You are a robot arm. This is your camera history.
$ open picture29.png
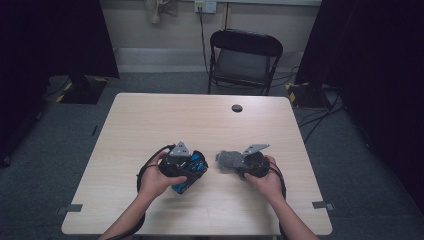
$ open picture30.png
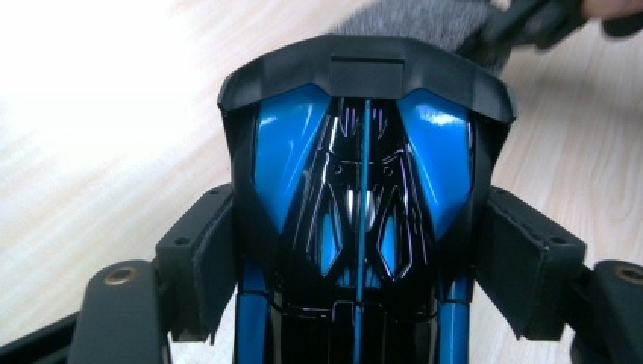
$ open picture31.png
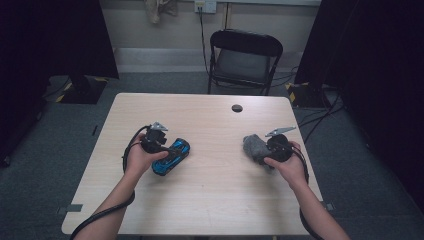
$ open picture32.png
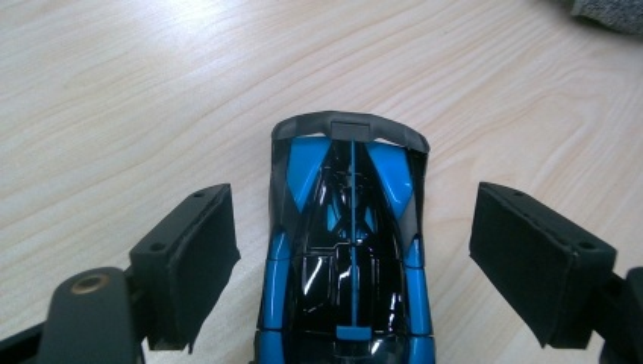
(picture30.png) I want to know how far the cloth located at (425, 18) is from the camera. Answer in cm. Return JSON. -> {"result_cm": 18.3}
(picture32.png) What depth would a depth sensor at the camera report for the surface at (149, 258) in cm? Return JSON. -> {"result_cm": 6.3}
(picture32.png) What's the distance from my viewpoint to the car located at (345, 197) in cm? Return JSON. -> {"result_cm": 13.2}
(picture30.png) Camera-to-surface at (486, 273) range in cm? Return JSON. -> {"result_cm": 8.0}
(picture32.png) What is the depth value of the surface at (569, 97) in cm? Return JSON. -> {"result_cm": 21.6}
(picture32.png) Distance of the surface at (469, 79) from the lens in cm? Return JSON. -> {"result_cm": 21.2}
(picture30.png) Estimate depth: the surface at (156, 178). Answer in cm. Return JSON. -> {"result_cm": 17.8}
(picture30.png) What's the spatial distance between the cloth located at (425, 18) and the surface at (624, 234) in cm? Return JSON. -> {"result_cm": 16.6}
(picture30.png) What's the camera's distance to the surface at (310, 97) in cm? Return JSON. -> {"result_cm": 7.8}
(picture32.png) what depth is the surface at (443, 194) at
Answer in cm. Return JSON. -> {"result_cm": 17.3}
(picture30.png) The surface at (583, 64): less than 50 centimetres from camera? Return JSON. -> {"result": true}
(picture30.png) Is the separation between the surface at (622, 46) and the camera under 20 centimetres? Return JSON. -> {"result": false}
